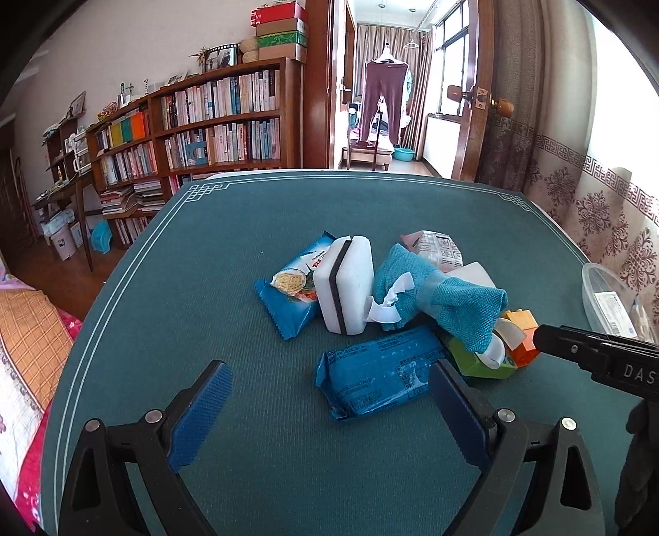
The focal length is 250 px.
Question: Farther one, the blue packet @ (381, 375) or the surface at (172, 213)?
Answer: The surface at (172, 213).

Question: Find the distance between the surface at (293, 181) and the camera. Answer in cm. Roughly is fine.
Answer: 40 centimeters.

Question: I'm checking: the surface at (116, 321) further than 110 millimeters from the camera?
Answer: Yes.

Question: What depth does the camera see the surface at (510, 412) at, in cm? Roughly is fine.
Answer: 6 centimeters.

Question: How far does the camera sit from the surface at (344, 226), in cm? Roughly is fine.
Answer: 30 centimeters.

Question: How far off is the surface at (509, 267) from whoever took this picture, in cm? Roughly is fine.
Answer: 26 centimeters.

